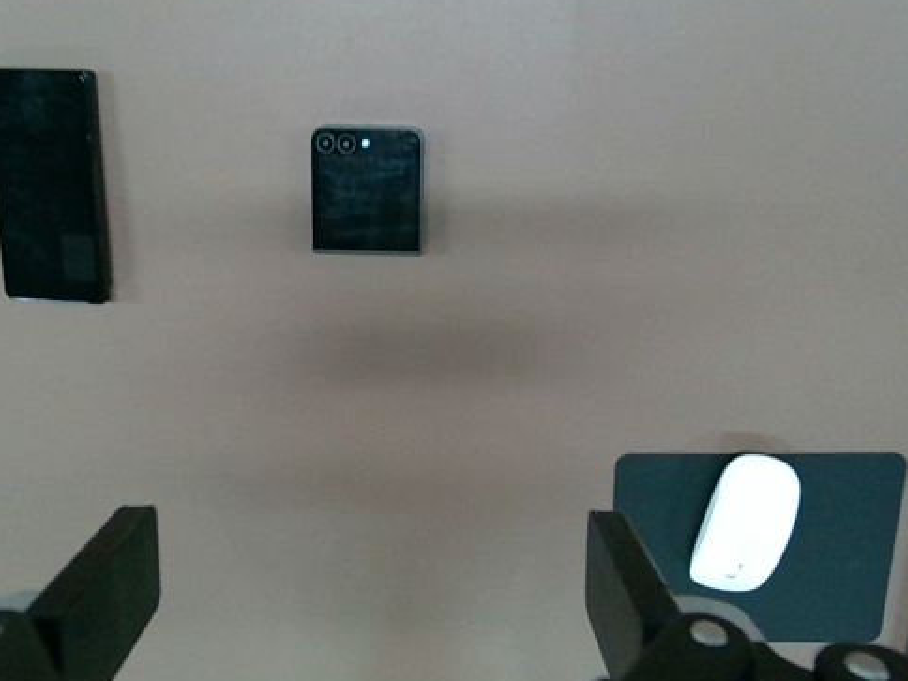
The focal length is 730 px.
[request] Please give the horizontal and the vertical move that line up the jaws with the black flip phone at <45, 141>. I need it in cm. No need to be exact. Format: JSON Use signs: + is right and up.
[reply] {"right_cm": -24, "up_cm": 11}
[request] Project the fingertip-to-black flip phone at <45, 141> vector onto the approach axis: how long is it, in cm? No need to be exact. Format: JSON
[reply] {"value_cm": 32}
